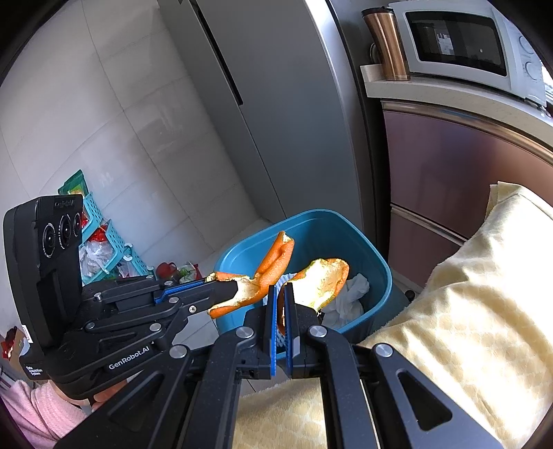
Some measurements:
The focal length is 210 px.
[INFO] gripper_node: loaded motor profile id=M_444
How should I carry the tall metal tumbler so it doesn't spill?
Keep it upright with a firm grip.
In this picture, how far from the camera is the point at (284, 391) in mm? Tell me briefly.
About 119mm.
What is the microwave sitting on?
The microwave is on a light-coloured countertop.
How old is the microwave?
I can't tell the microwave's age from a photo.
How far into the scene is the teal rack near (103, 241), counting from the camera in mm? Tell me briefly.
Looks like 801mm.
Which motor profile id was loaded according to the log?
The loaded motor profile id was M_444.
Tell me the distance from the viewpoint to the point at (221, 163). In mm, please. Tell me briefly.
Approximately 1211mm.
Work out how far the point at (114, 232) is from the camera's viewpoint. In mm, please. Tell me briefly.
928mm from the camera.
